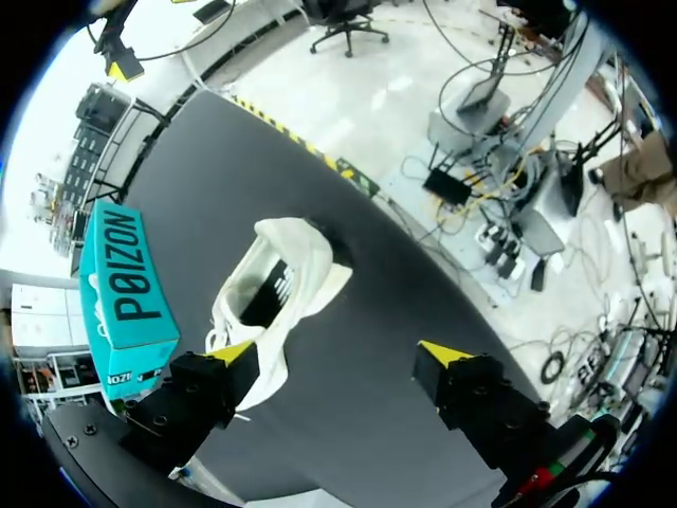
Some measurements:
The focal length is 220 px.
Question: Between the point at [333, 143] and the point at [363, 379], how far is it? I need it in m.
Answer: 1.207

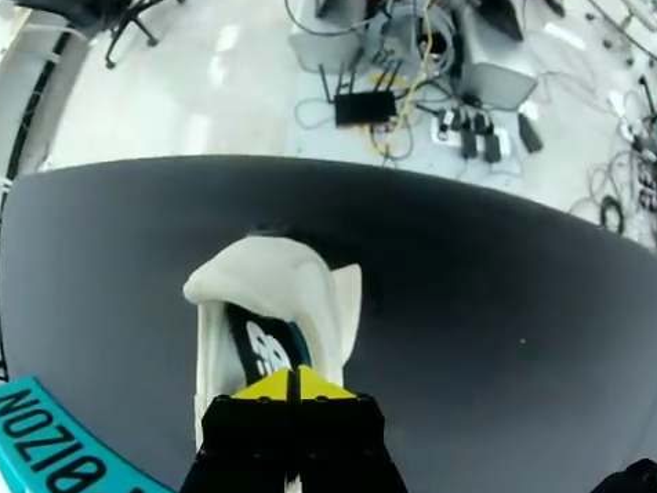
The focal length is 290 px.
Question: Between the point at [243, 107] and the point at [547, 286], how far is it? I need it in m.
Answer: 1.183

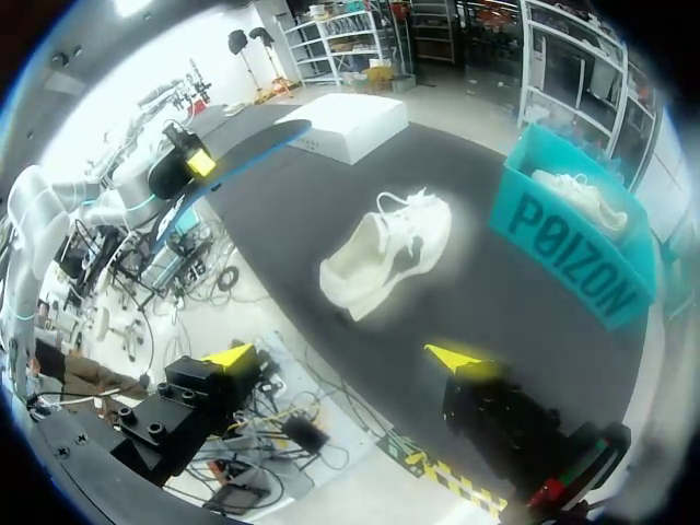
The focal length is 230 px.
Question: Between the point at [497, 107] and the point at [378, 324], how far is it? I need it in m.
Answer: 3.431

